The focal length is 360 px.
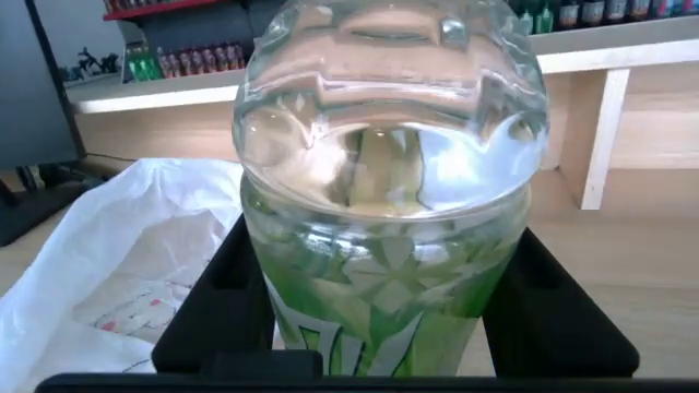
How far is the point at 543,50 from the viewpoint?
36.0 cm

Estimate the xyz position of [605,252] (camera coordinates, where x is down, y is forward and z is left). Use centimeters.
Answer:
(5.4, 34.6, -25.4)

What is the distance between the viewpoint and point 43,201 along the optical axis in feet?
2.212

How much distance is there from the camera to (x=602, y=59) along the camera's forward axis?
1.086ft

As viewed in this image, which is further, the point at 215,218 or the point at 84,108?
the point at 84,108

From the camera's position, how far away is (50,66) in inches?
20.15

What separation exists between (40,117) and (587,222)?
74.9 cm

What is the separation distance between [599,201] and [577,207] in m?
0.023

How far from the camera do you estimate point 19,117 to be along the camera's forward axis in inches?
21.45

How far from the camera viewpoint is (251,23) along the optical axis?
1883 millimetres

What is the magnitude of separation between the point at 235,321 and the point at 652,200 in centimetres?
49.5

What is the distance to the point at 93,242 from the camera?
40.0 cm

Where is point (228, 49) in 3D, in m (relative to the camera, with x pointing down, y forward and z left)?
(-0.755, 1.824, 0.591)

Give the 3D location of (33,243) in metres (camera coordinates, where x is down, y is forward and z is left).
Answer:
(0.072, 0.560, 0.485)

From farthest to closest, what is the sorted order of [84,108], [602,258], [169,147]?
[169,147] → [84,108] → [602,258]

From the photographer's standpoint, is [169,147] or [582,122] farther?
[169,147]

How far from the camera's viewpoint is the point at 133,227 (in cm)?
44.9

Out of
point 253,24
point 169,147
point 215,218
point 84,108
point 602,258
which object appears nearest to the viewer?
point 602,258

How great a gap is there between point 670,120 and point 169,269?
2.054 ft

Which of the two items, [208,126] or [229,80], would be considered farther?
[208,126]

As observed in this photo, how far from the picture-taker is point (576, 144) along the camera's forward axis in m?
0.425

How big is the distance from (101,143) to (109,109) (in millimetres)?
234

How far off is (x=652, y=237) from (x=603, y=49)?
19.1cm
